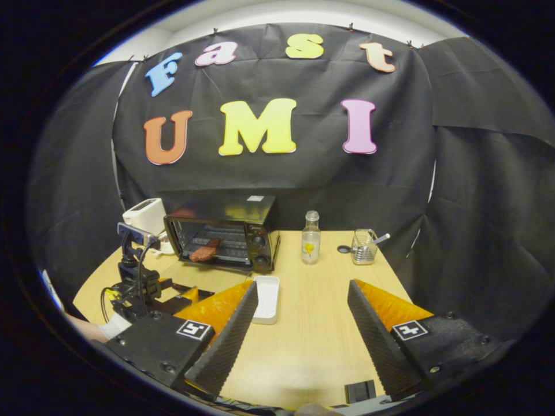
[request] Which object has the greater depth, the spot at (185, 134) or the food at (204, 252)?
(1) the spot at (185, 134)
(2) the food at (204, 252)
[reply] (1) the spot at (185, 134)
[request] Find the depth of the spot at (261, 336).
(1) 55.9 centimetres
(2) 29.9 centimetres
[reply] (2) 29.9 centimetres
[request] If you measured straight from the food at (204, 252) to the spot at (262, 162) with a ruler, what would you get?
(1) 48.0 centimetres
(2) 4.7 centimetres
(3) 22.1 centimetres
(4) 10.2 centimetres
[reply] (1) 48.0 centimetres
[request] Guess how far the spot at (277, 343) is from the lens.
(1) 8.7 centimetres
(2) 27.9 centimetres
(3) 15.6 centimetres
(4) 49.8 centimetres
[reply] (2) 27.9 centimetres
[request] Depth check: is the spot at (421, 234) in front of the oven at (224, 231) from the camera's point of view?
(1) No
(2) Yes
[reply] (1) No
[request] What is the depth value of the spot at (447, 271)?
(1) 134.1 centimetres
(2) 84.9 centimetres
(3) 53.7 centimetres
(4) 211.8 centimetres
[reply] (3) 53.7 centimetres
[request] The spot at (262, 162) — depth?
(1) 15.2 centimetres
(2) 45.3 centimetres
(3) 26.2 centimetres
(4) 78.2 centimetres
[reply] (4) 78.2 centimetres
